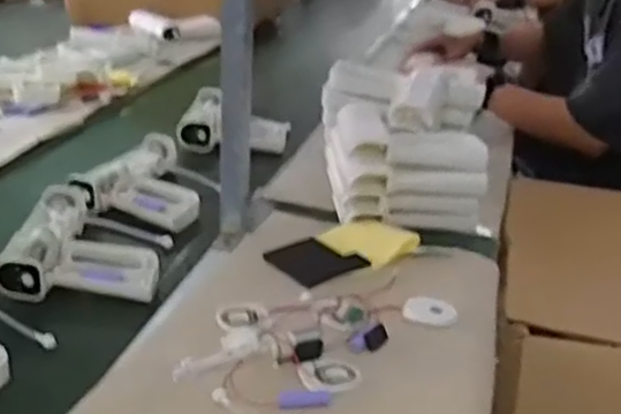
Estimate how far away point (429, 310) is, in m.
0.855
